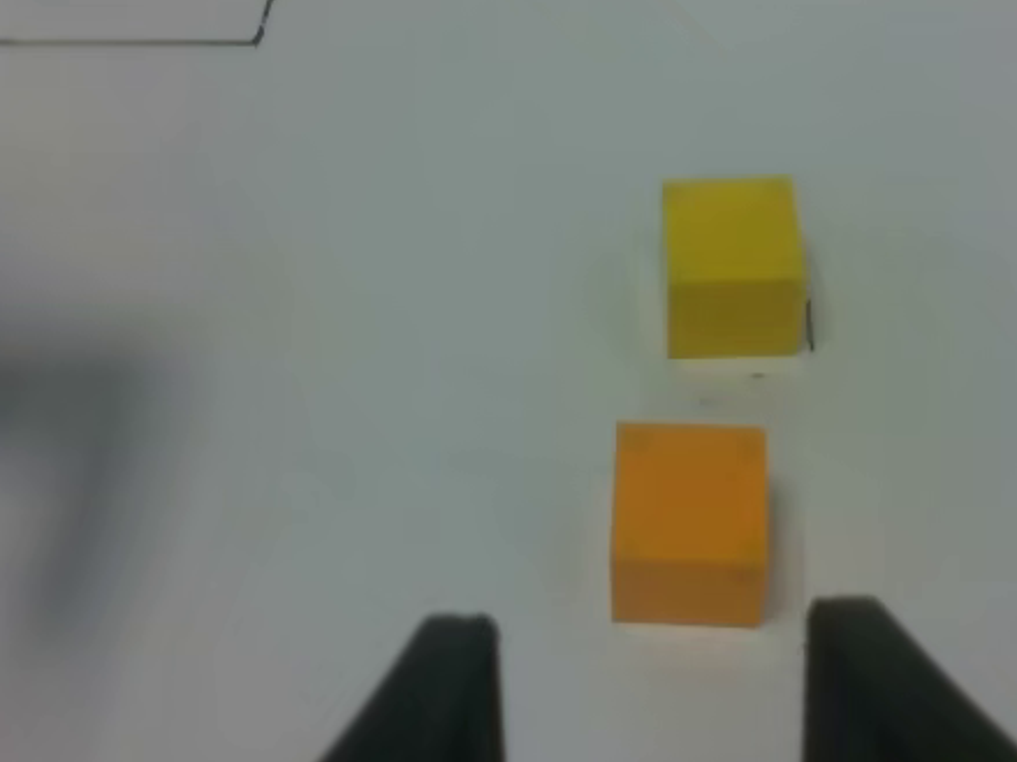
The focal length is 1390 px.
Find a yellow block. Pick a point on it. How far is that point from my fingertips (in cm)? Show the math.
Where the fingertips would meet: pixel (637, 689), depth ≈ 12.0 cm
Yellow block: pixel (733, 267), depth ≈ 40.8 cm
Forward = object depth − fingertip depth = 40.8 − 12.0 = 28.8 cm
Right of the fingertips ≈ 3.9 cm
Down from the fingertips ≈ -4.9 cm
Total distance = √(forward² + right² + down²) = √(28.8² + 3.9² + (-4.9)²) = 29.5 cm
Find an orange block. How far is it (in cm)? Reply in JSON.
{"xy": [691, 519], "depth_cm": 36.0}
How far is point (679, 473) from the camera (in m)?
0.368
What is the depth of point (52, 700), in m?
0.101
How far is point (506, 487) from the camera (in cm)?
40.8
